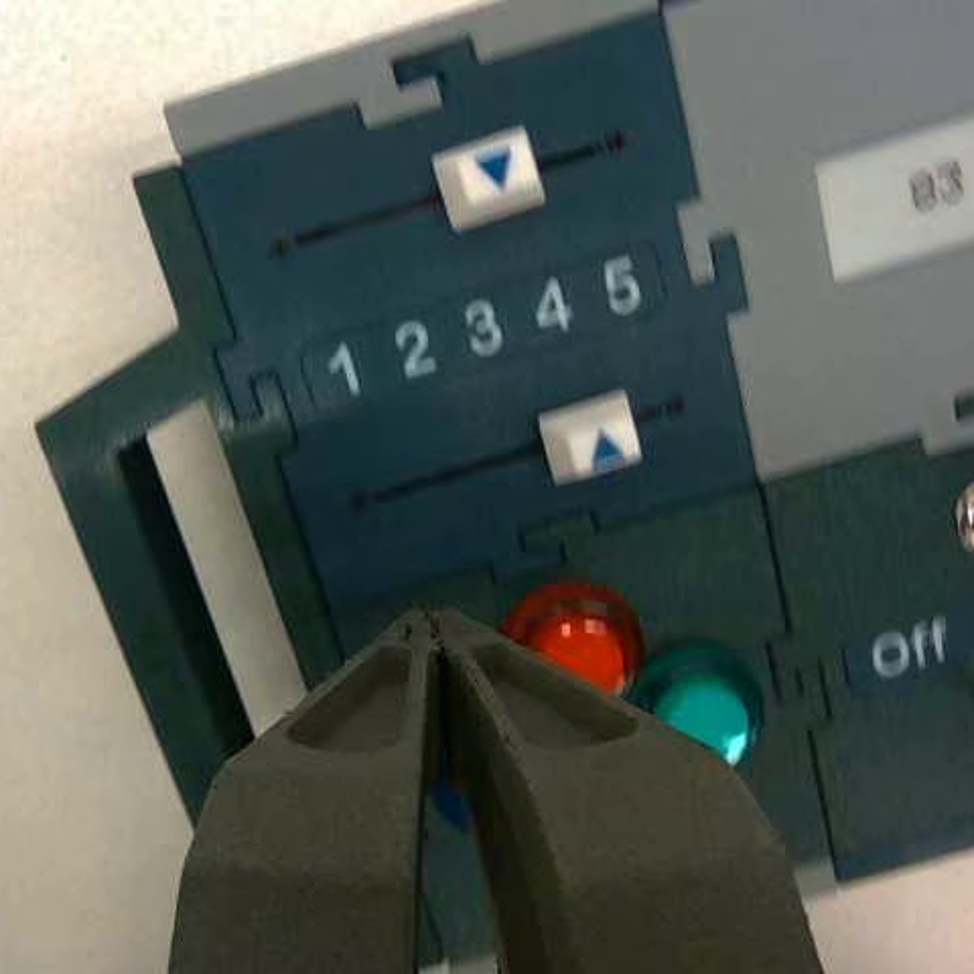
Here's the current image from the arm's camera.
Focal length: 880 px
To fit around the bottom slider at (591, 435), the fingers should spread 1.9 cm.
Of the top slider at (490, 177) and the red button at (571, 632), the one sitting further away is the red button.
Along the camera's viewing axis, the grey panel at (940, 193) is 18.2 cm out.
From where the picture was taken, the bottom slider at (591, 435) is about 18.2 cm away.
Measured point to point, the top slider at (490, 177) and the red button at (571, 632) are 9.6 cm apart.
